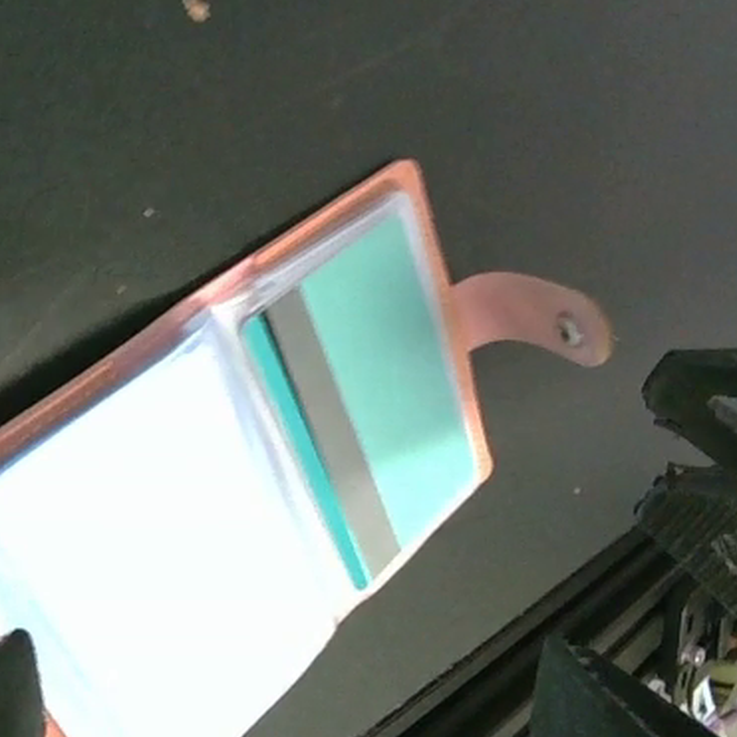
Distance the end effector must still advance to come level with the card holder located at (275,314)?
Approx. 3.7 inches

